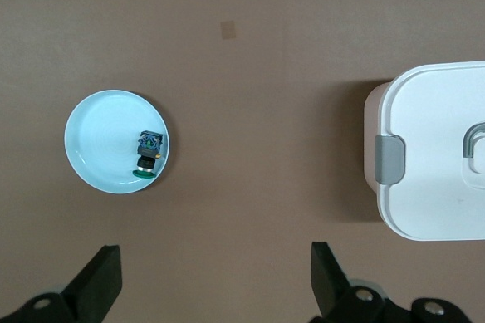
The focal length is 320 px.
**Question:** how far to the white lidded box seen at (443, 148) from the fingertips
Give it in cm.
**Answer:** Close to 37.0 cm.

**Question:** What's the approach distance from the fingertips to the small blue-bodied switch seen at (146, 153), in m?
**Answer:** 0.383 m.

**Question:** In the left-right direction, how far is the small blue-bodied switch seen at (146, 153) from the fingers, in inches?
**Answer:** Should be 5.8 in left.

